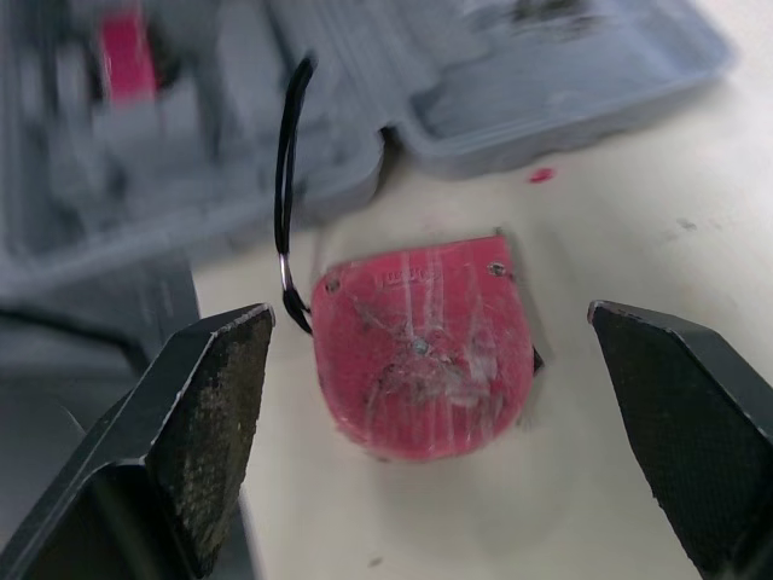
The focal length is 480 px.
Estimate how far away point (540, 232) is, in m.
0.15
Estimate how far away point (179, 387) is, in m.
0.06
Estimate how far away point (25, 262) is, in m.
0.13
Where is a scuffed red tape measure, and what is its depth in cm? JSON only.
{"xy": [423, 341], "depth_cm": 12.5}
